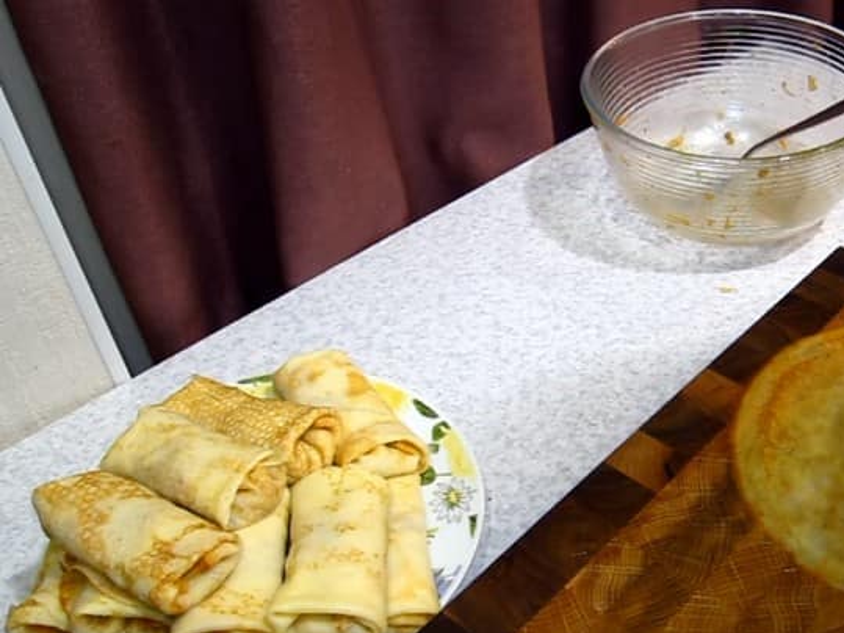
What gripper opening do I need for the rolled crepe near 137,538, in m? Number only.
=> 0.049
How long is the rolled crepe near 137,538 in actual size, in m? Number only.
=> 0.105
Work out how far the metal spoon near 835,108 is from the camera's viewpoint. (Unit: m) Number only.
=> 1.043
